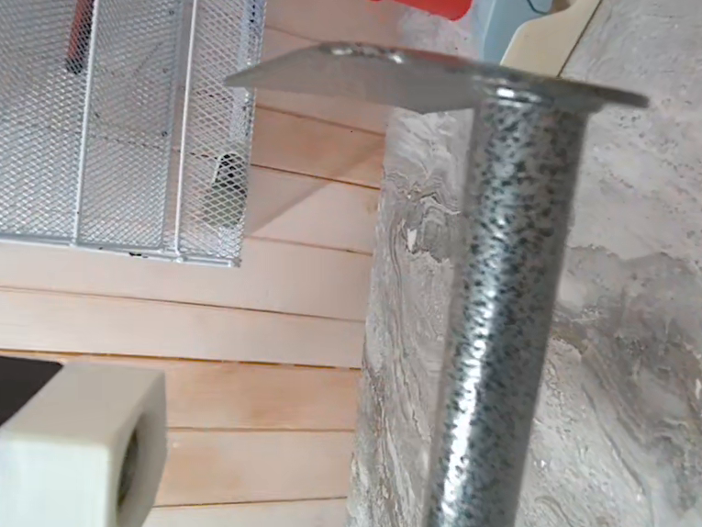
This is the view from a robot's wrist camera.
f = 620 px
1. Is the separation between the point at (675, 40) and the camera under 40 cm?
yes
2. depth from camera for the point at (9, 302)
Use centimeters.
62.0 cm
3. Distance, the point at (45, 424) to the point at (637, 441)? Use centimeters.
21.8 cm
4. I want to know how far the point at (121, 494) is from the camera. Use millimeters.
132 mm
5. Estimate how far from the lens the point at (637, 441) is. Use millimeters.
245 mm
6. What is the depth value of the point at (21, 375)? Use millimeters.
142 mm
